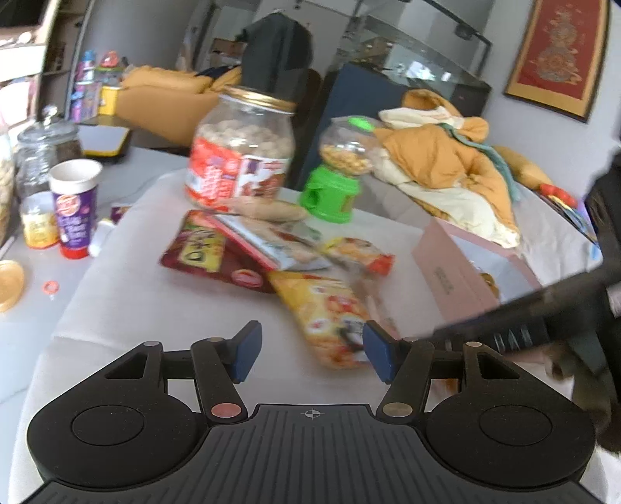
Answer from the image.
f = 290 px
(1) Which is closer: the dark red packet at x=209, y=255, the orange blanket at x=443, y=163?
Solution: the dark red packet
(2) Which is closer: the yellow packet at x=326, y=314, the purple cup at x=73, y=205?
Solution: the yellow packet
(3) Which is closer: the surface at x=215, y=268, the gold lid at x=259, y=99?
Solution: the surface at x=215, y=268
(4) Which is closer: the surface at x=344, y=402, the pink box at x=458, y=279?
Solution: the surface at x=344, y=402
